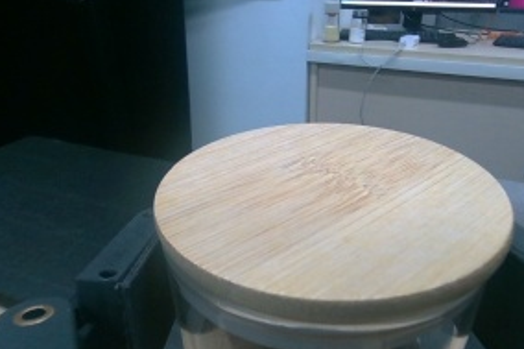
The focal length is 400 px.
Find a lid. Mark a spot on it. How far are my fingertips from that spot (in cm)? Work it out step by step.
Where the fingertips would meet: pixel (311, 224), depth ≈ 11.2 cm
Lid: pixel (333, 224), depth ≈ 6.5 cm
Forward = object depth - fingertip depth = 6.5 - 11.2 = -4.7 cm
Right of the fingertips ≈ 0.0 cm
Down from the fingertips ≈ -0.3 cm
Straight-line distance = √(forward² + right² + down²) = √((-4.7)² + 0.0² + (-0.3)²) = 4.7 cm
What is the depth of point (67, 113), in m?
1.376
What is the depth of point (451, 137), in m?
1.408
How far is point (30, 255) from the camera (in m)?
0.270
